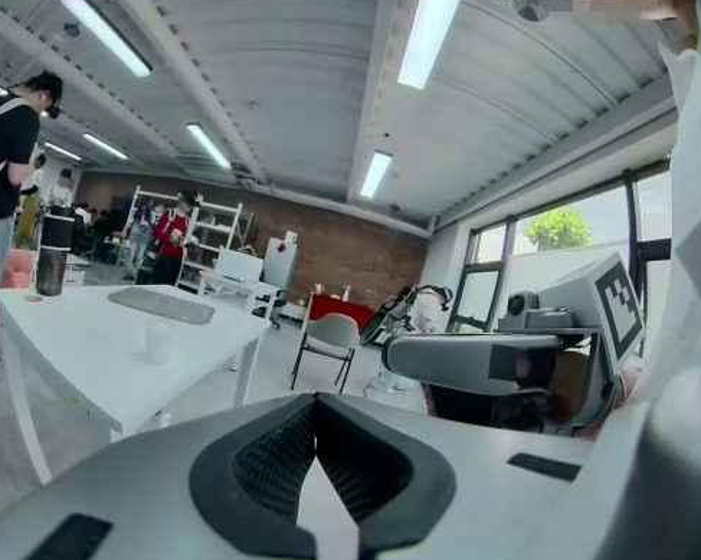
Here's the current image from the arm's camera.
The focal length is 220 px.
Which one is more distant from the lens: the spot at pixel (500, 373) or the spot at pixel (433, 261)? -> The spot at pixel (433, 261).
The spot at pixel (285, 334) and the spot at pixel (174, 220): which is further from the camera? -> The spot at pixel (285, 334).
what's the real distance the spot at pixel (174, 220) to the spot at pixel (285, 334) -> About 7.6 ft.
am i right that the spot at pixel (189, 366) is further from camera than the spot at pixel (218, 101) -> No.
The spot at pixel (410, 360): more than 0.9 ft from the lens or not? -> No.
